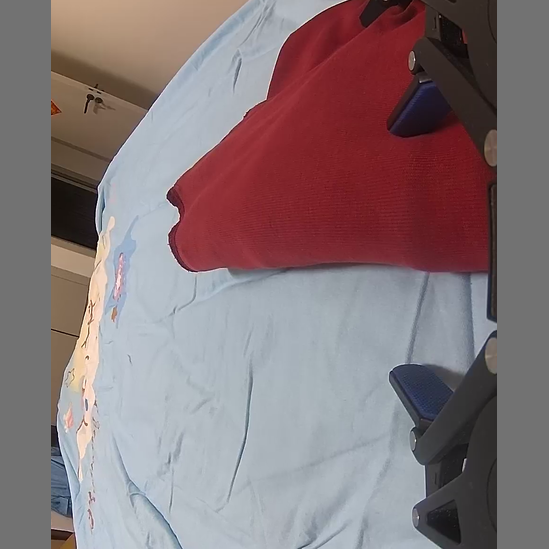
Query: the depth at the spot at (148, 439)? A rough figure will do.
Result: 405 mm
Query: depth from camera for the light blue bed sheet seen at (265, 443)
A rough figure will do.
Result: 223 mm
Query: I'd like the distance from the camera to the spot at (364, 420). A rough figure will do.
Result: 166 mm
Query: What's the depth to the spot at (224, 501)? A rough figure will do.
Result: 241 mm
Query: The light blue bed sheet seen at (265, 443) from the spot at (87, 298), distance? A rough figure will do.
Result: 2797 mm
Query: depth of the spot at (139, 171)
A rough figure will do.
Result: 857 mm
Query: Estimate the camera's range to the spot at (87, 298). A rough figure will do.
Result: 2579 mm
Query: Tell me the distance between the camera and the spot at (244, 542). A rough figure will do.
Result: 206 mm
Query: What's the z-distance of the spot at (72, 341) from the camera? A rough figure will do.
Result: 2486 mm
